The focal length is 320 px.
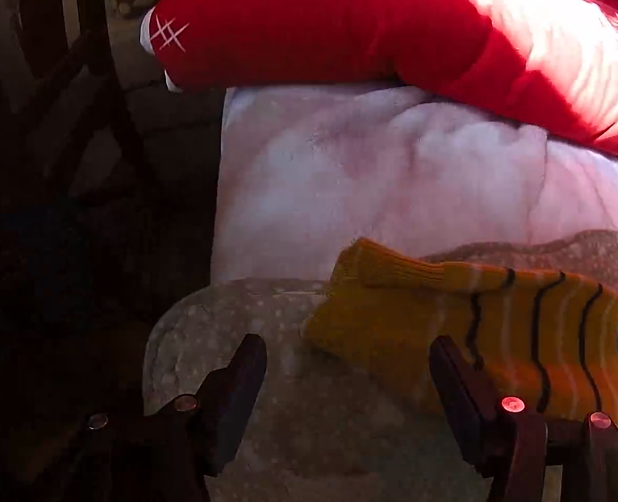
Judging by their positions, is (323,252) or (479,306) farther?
(323,252)

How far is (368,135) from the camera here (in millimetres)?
221

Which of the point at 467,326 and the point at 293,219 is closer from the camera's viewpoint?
the point at 467,326

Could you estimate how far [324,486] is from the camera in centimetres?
10.7

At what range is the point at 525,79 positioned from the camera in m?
0.192

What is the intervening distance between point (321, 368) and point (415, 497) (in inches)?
2.87

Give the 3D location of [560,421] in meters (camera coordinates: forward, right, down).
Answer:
(0.059, 0.068, 0.048)

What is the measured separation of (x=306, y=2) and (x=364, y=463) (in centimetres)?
27.3

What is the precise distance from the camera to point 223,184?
21.2cm

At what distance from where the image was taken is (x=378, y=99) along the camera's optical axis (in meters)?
0.234

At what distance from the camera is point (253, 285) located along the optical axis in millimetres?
161

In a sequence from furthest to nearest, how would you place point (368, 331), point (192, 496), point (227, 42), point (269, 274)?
point (227, 42) → point (269, 274) → point (368, 331) → point (192, 496)

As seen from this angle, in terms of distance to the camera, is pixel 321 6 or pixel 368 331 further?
pixel 321 6

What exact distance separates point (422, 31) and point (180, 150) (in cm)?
67.2

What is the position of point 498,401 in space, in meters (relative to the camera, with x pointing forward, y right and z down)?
(0.069, 0.050, 0.041)

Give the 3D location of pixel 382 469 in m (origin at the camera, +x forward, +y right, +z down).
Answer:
(0.108, 0.028, 0.091)

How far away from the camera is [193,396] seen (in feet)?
0.263

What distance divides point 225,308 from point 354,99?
0.180 meters

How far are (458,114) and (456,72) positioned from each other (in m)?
0.046

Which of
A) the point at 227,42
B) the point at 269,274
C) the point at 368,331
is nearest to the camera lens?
the point at 368,331

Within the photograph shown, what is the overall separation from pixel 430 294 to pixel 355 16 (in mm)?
194

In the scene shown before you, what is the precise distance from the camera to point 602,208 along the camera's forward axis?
192mm

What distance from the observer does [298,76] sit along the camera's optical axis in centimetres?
23.5
